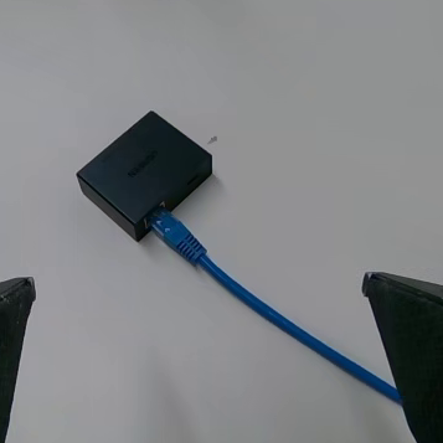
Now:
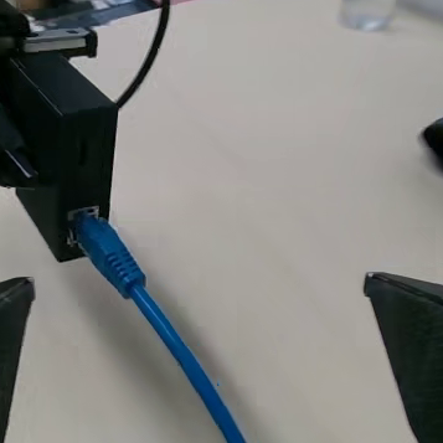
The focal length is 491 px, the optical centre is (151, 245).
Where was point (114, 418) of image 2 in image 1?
[189, 53]
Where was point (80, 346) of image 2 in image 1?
out of view
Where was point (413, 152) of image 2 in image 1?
out of view
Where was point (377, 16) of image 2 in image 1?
out of view
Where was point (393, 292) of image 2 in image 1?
on the gripper
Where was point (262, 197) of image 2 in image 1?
out of view
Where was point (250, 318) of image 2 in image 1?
out of view
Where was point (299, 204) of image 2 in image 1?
out of view
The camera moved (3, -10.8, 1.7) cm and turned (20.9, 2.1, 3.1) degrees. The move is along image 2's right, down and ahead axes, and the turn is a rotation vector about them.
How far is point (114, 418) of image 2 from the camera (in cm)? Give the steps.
In image 1: (189, 53)
Lens distortion: small
Corrected for the turn = (189, 53) rotated by (-20.9, -2.1, -3.1) degrees = (164, 240)
Parallax in y = 240 - 418 = -178 px
Pixels from centre = 240 - 245 = -5 px
Depth = (focal length * move down - pixels from centre * move ahead) / parallax = (491 * (-10.8) - (-5) * 1.7) / (-178) = (-5302.8 - (-8.5)) / (-178) = -5294.3 / (-178) = 29.7 cm
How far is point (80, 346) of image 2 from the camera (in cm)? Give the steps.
In image 1: out of view, so can't triangulate
Estimated depth ~ 33.1 cm
